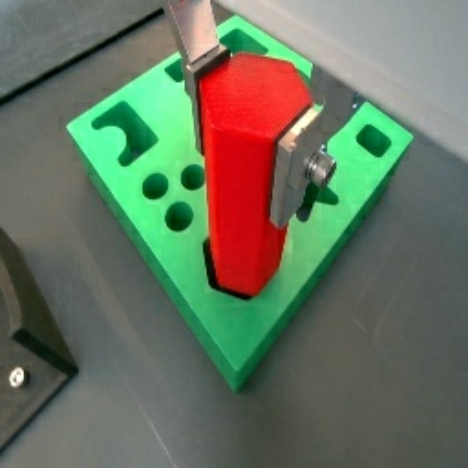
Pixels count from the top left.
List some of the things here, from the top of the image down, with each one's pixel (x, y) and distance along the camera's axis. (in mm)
green shape sorter board: [138, 145]; 311 mm
black plastic part: [30, 337]; 169 mm

